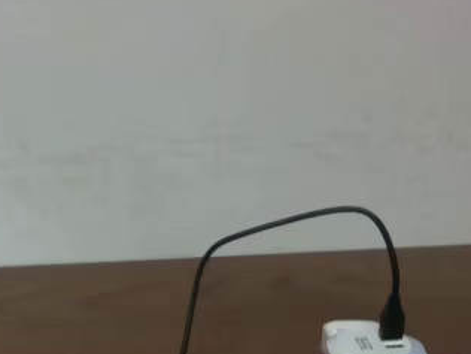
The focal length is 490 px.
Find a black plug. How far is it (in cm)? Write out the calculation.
Pixel: (394, 315)
Edges: (390, 339), (395, 292)
Size in the image = √((395 − 390)² + (339 − 292)²) = 47 px
Physical size ≈ 3.4 cm
Distance from the camera = focal length × physical size / size in the image = 490 × 3.4 / 47 = 35.4 cm
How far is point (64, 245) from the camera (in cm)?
63.7
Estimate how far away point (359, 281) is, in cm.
56.5
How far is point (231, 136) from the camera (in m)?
0.584
